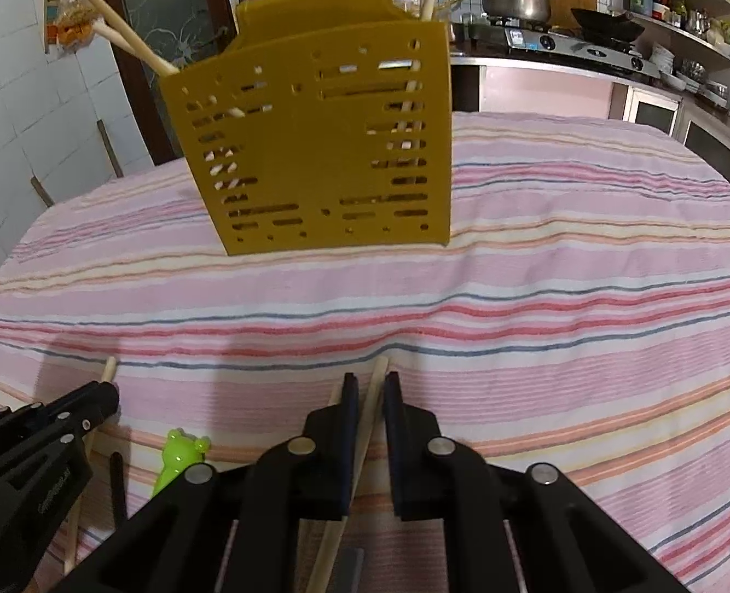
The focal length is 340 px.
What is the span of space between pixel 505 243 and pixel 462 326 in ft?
0.229

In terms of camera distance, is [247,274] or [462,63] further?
[462,63]

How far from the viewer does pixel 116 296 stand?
20.6 centimetres

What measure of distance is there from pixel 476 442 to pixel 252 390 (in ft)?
0.329

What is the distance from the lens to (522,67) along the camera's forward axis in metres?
0.715

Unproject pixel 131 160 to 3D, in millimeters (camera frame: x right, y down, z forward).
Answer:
(-1249, -722, 1369)

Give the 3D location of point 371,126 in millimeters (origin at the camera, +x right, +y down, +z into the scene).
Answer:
(3, -84, 152)

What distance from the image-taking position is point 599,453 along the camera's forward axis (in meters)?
0.102

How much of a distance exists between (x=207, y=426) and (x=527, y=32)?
3.829ft

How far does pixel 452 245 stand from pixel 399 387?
0.357ft

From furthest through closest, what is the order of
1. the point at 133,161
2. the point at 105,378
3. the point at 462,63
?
1. the point at 133,161
2. the point at 462,63
3. the point at 105,378

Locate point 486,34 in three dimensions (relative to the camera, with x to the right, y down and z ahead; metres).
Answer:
(0.412, -0.891, 0.834)

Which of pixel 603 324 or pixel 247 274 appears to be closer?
pixel 603 324

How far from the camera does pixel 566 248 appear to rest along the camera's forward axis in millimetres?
177

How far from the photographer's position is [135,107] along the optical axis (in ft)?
3.852

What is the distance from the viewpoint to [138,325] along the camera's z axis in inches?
7.24

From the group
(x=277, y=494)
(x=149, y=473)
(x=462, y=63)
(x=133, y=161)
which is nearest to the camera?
(x=277, y=494)

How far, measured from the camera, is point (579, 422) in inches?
4.44

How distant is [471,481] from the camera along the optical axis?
0.066m

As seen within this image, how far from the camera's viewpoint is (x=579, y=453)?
0.104m

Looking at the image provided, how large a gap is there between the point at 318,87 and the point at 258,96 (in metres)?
0.031

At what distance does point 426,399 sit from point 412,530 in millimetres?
55

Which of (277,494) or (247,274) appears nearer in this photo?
(277,494)
